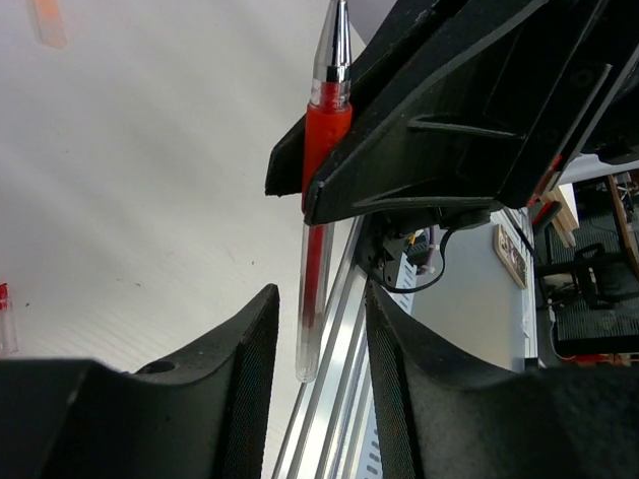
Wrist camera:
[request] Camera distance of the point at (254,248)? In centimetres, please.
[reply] From where the picture was taken, the point at (254,248) is about 34 cm away.
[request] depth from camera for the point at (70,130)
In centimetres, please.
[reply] Relative to the camera, the point at (70,130) sits at a depth of 25 cm.
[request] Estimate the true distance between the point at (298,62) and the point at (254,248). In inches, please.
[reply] The 3D distance between the point at (298,62) and the point at (254,248) comes to 9 in.
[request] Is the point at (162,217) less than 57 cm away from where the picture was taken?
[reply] Yes
